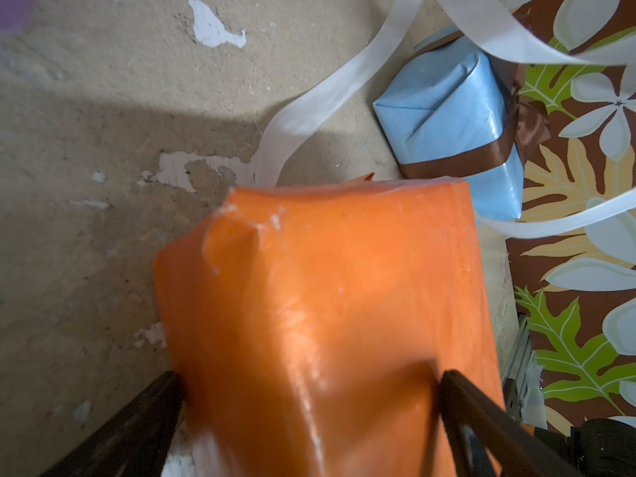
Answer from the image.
How far from the camera would you say pixel (443, 452) is?
A. 7.3 inches B. 14.2 inches C. 3.7 inches
C
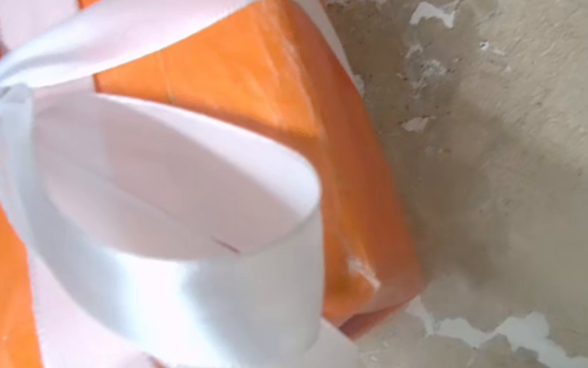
How far from the camera would you say pixel (456, 284) is?
A. 1.4 inches B. 2.9 inches C. 6.0 inches
C
